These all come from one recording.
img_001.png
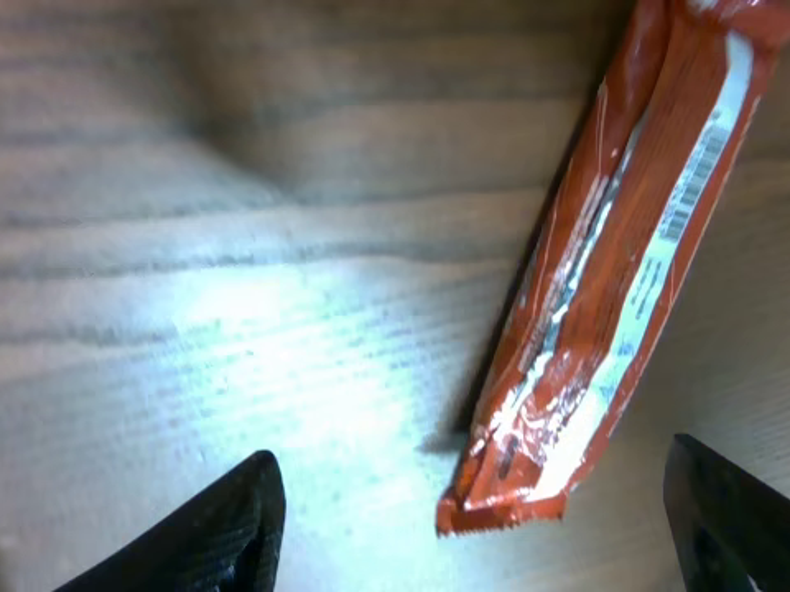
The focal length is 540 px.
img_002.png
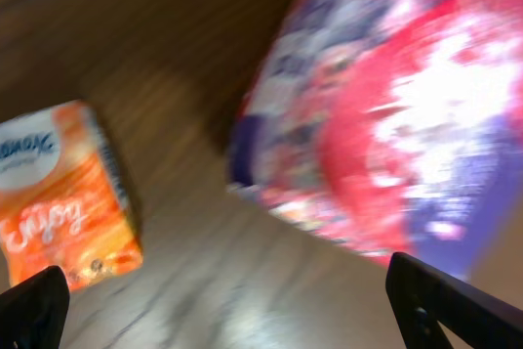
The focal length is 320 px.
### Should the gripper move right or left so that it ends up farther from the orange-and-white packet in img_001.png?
Left

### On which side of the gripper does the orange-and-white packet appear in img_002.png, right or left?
Left

